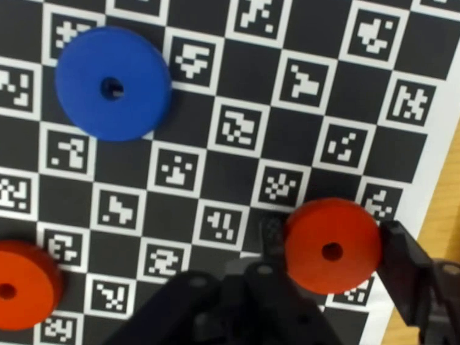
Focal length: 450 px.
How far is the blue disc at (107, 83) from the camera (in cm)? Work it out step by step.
True size ≈ 3.7 cm
Opposite edges: (55, 83), (170, 83)
Size in the image = 170 - 55 = 115 px
Depth = focal length * true size / size in the image = 450 * 3.7 / 115 = 14.5 cm
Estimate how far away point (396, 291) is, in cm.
14.8
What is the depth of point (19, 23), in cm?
14.8
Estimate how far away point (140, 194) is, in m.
0.171
